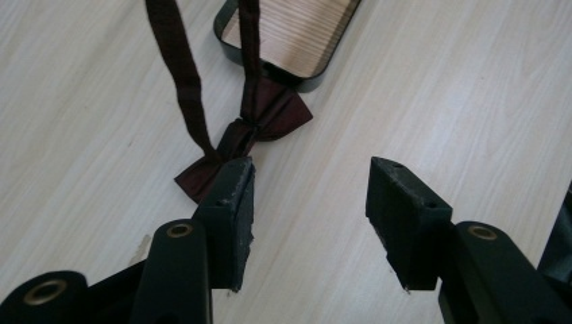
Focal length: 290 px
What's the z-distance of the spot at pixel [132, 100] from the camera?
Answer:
Approximately 25.3 centimeters
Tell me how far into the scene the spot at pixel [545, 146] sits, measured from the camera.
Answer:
Approximately 24.9 centimeters
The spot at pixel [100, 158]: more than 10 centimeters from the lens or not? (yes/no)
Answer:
Yes
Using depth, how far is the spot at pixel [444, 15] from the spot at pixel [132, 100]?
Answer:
Approximately 29.1 centimeters
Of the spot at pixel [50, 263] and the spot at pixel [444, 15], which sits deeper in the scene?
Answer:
The spot at pixel [444, 15]
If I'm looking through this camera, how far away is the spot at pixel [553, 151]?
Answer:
Approximately 24.9 centimeters
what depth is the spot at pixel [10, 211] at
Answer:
Approximately 23.9 centimeters
